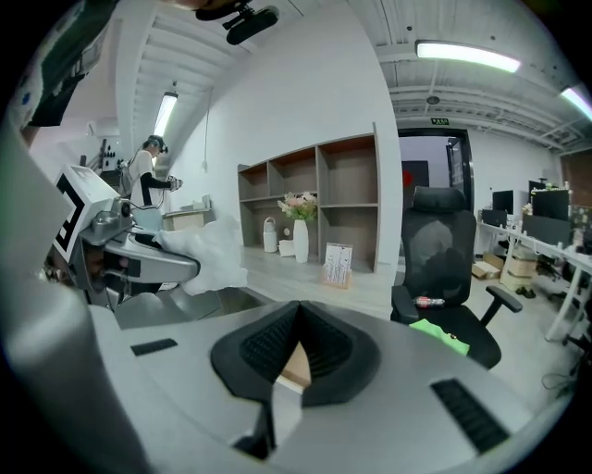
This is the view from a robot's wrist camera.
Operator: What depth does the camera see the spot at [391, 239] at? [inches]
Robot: Roughly 22.4 inches
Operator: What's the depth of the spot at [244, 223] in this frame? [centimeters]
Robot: Roughly 98.4 centimeters
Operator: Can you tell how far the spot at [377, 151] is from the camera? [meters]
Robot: Roughly 0.430 meters
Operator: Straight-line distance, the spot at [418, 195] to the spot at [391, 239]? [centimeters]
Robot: Roughly 40.6 centimeters
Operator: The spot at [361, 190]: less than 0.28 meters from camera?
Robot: No
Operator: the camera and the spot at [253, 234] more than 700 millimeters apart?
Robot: Yes
